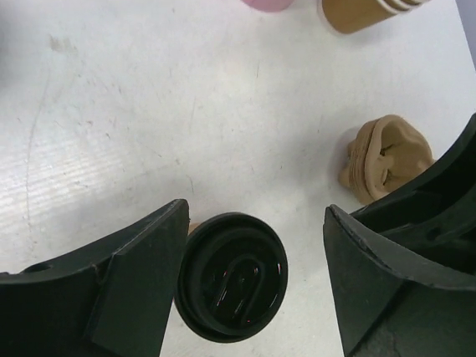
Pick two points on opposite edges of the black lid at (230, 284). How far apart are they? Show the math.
Physical size ≈ 8.5 cm
Opposite edges: (217, 341), (248, 216)
Size in pixels = sqrt((248 - 217)^2 + (341 - 216)^2) = 129 px
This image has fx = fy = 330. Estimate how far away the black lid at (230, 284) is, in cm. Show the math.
Distance from the camera = focal length * physical size / size in pixels = 330 * 8.5 / 129 = 21.7 cm
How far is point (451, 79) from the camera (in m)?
0.550
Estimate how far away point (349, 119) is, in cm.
42.5
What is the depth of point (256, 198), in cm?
35.0
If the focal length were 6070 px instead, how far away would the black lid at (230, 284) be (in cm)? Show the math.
Distance from the camera = focal length * physical size / size in pixels = 6070 * 8.5 / 129 = 400.0 cm
